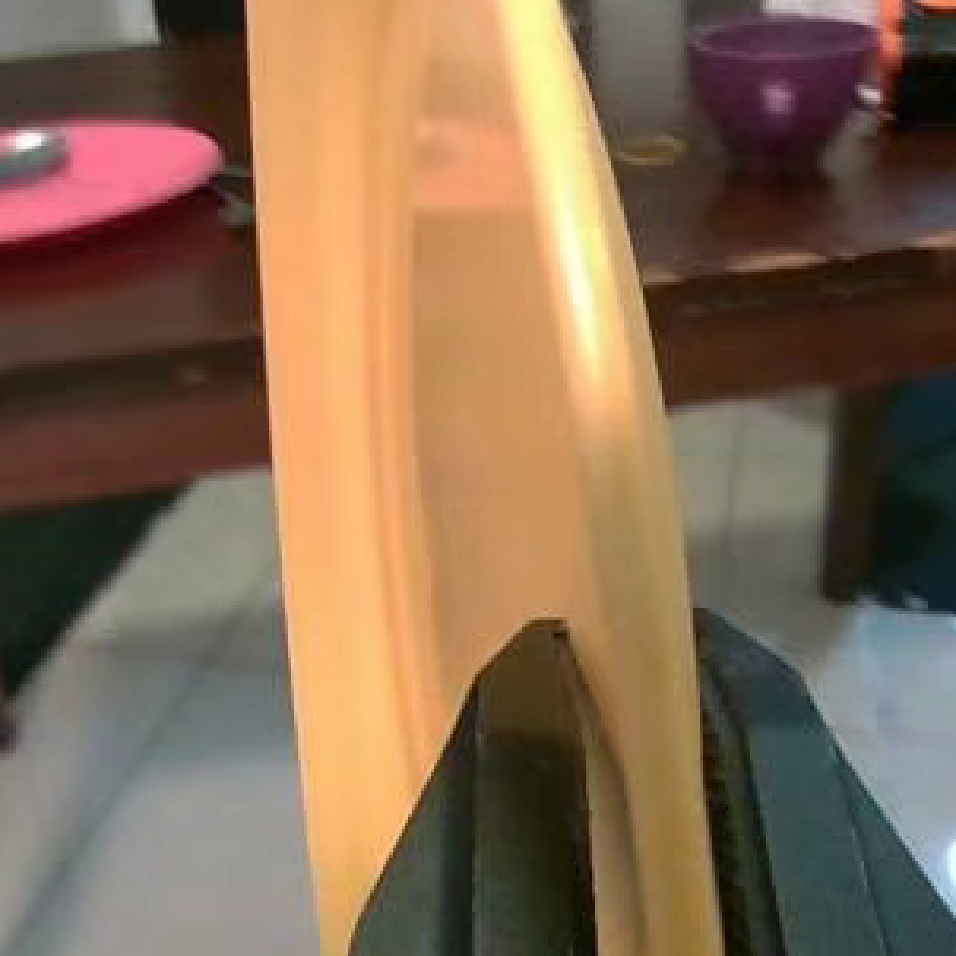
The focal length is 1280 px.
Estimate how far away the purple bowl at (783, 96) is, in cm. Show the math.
Real size ≈ 7.5 cm
Edges: (698, 96), (856, 96)
Apparent size = 856 - 698 = 158 px
Depth = focal length × real size / apparent size = 1280 × 7.5 / 158 = 60.8 cm
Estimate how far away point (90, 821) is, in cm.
115.4
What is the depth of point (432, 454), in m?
0.17
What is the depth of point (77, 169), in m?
0.68
